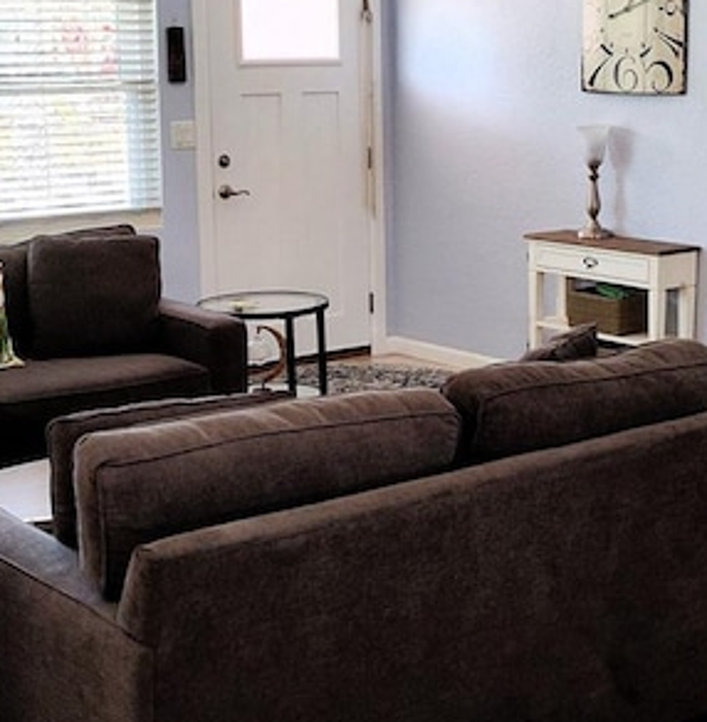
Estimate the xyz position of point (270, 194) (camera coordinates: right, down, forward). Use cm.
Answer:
(-37, -76, 718)

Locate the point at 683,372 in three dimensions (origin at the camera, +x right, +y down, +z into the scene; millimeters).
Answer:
(689, 23, 3237)

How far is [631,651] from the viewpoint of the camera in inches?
124

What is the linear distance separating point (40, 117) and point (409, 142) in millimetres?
1822

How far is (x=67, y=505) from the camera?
2.84 m

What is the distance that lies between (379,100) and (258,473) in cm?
504

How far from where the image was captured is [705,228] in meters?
6.03

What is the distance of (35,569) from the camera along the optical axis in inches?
107

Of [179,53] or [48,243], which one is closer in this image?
[48,243]

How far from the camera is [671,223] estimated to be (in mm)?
6177

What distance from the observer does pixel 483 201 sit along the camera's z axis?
23.3 ft

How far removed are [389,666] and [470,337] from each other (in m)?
4.63

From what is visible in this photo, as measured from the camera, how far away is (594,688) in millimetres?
3111

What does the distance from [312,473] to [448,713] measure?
0.53 m

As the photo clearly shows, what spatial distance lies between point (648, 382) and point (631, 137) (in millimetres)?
3302

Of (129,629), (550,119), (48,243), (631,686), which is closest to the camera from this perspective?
(129,629)

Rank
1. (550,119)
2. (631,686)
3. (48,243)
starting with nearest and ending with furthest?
(631,686), (48,243), (550,119)

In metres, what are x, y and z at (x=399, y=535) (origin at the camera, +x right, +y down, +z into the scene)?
(0.08, 0.30, 2.69)

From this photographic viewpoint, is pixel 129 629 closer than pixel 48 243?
Yes

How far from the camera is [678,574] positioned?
126 inches

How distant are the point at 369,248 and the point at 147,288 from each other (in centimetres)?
212

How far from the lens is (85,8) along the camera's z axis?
6.55 metres
